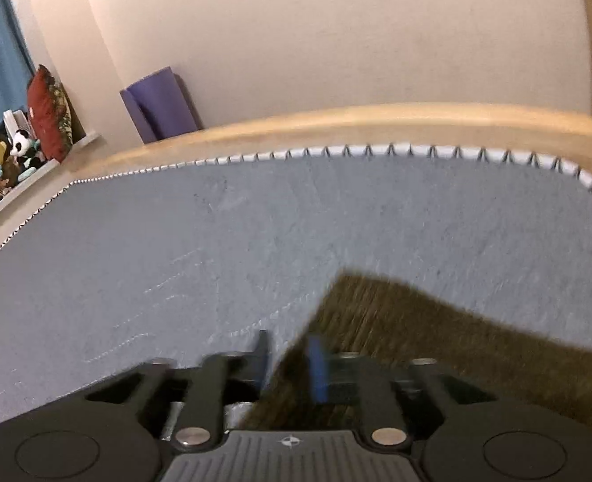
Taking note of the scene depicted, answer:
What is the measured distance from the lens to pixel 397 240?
28.3 cm

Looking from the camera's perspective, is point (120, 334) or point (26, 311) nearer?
point (120, 334)

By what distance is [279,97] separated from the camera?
3.110 feet

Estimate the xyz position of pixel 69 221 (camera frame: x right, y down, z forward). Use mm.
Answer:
(-577, -60, 712)

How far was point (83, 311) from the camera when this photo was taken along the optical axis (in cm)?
35.5

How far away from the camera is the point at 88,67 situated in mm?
1073

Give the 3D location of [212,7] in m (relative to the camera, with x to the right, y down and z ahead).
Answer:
(-0.254, -0.731, 0.831)

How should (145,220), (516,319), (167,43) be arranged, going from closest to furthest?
(516,319) < (145,220) < (167,43)

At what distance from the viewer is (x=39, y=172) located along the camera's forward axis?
1004 mm

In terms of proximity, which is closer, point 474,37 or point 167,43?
point 474,37

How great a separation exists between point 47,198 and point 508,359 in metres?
1.44

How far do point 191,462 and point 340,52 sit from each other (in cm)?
90.4

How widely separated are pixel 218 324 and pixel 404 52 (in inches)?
29.31

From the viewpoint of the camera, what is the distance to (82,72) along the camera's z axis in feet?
3.48

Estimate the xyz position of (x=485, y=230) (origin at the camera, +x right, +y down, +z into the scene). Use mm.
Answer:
(164, -11, 256)

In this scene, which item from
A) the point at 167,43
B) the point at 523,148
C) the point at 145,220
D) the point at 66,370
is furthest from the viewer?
the point at 167,43

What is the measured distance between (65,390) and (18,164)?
134.0cm

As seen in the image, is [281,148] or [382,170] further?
[281,148]

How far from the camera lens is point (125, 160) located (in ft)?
2.75

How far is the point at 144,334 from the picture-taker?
0.29 m

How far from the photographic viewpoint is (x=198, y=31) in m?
0.91

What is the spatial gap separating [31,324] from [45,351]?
0.349 feet

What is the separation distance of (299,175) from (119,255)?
0.933 feet
